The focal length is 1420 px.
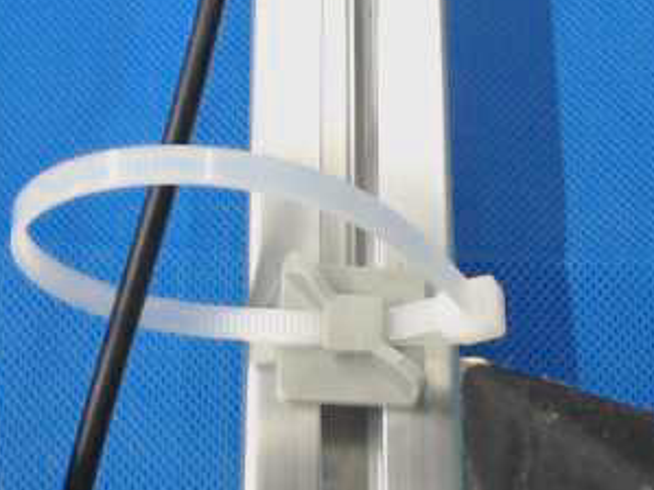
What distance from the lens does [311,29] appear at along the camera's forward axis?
21.8 centimetres

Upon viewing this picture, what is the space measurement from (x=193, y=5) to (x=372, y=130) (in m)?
0.056

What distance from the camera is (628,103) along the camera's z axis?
0.803 ft

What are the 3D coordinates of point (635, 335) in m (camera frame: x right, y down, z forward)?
(0.048, 0.014, 0.225)

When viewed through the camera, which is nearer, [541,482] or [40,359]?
[541,482]

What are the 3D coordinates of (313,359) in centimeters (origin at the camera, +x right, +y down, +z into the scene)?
(-0.2, 1.5, 18.6)

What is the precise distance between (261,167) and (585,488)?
0.167 ft

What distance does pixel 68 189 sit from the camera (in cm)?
14.7

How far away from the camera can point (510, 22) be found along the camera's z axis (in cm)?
25.2

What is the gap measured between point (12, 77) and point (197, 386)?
6.6 centimetres

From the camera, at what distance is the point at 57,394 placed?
21.6 centimetres

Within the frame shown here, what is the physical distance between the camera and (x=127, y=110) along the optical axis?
240 millimetres

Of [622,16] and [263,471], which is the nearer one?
[263,471]

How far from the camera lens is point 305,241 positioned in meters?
0.197

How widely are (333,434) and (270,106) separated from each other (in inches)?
1.99

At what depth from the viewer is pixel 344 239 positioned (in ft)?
0.653

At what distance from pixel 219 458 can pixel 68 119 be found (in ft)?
0.215

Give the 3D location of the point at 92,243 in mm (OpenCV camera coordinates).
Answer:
(-38, 0, 228)

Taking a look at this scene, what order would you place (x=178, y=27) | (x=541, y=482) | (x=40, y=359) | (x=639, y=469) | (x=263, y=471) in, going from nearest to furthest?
(x=639, y=469) < (x=541, y=482) < (x=263, y=471) < (x=40, y=359) < (x=178, y=27)

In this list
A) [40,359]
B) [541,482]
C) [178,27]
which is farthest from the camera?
[178,27]

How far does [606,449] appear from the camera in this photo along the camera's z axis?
11.6 centimetres

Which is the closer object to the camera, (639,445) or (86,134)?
(639,445)

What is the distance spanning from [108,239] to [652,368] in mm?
88
